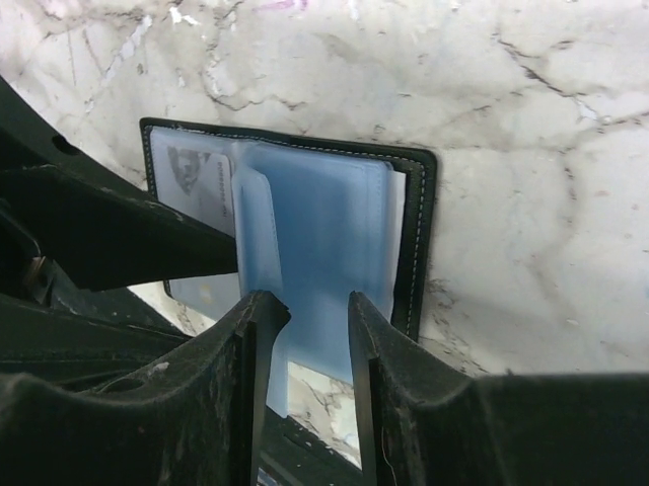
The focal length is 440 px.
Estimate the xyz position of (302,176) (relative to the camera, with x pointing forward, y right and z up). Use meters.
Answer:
(0.167, -0.008, 0.025)

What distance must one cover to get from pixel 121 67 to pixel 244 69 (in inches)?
3.48

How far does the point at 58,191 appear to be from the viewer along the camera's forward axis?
0.15 metres

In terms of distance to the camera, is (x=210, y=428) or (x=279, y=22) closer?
(x=210, y=428)

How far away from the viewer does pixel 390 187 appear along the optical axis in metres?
0.15

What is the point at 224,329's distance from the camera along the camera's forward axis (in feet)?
0.35

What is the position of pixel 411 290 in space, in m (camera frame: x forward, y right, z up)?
(0.166, 0.033, -0.018)

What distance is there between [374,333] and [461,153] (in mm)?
71

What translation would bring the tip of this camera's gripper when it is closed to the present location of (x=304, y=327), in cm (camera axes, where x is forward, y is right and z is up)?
(4.4, -0.3, -1.7)

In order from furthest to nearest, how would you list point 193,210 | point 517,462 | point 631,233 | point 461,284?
1. point 193,210
2. point 461,284
3. point 631,233
4. point 517,462

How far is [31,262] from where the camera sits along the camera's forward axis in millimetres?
176

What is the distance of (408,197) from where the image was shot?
0.15 meters

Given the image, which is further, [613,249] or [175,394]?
[613,249]

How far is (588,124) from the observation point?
4.67 inches

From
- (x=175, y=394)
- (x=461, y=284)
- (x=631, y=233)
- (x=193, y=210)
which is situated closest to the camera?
(x=175, y=394)

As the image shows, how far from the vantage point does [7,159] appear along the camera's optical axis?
14.2cm

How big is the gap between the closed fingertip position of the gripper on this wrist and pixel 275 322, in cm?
2.4

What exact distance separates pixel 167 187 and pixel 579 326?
0.19 m

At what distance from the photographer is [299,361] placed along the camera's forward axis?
206 mm

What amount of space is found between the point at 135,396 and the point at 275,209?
0.12 meters

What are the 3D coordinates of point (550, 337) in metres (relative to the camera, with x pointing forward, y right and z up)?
(0.142, 0.073, -0.031)

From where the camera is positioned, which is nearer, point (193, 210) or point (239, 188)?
point (239, 188)

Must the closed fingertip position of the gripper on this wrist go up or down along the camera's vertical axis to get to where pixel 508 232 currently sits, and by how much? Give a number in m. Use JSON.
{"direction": "up", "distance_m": 0.023}

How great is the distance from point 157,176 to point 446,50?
0.16m

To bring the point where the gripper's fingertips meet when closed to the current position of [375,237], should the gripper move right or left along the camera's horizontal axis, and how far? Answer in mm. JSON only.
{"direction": "right", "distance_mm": 24}

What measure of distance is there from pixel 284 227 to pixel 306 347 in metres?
0.06

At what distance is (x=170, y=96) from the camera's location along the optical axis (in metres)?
0.21
